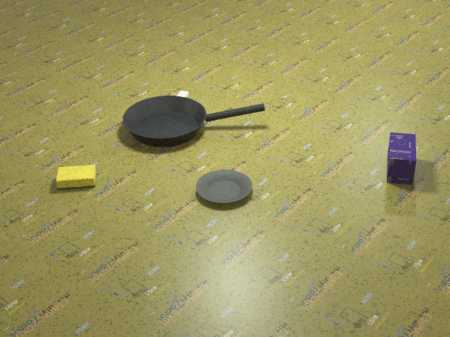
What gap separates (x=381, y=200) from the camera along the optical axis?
172.5 centimetres

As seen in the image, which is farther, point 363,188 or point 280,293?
point 363,188

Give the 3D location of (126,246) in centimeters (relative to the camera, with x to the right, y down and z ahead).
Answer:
(-22.5, 18.0, 160.8)

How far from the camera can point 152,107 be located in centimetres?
209.1

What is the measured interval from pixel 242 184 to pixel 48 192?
19.62 inches

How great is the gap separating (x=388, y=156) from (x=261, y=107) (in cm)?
38.8

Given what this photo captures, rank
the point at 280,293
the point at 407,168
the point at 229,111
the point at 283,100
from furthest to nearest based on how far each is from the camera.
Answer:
1. the point at 283,100
2. the point at 229,111
3. the point at 407,168
4. the point at 280,293

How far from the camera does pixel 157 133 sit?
2003 millimetres

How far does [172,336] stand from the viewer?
138.3 centimetres

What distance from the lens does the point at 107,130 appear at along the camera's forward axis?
6.663 feet

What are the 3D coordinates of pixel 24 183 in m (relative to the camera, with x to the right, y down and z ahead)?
(-0.521, 0.039, 1.824)

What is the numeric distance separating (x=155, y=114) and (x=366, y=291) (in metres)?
0.91

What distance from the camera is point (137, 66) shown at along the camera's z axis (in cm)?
236.5

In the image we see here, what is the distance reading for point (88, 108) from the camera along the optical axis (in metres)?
2.14

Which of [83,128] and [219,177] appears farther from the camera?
[83,128]

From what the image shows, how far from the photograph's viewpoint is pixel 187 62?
237.7 centimetres

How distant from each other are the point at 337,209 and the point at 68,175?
68.6 centimetres
